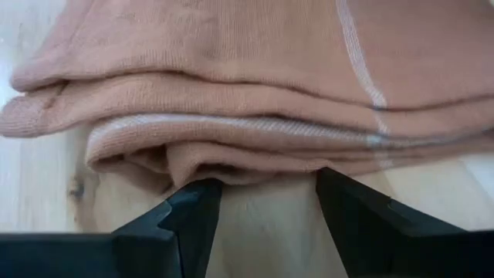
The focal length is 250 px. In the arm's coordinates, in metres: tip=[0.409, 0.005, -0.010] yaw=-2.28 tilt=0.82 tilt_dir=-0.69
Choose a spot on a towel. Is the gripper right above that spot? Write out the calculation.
Towel: at (255, 93)
Going straight down, the gripper lands at: (272, 181)
Offset right in the image ≈ -0.008 m
Offset up in the image ≈ 0.025 m
Image right, in the arm's axes = (cos(yaw), sin(yaw)) = (cos(-2.28), sin(-2.28)) = (-0.651, -0.759)
Image up, in the arm's axes = (-sin(yaw), cos(yaw)) = (0.759, -0.651)
Move = offset right × image right + offset up × image up = -0.008 × (-0.651, -0.759) + 0.025 × (0.759, -0.651) = (0.024, -0.010) m
New position = tip + move = (0.409, 0.005) + (0.024, -0.010) = (0.433, -0.005) m
Distance to move = √(0.024² + (-0.010)²) = 0.026 m
Lined up (within 0.02 m)? 0.026 ≥ 0.02, so no
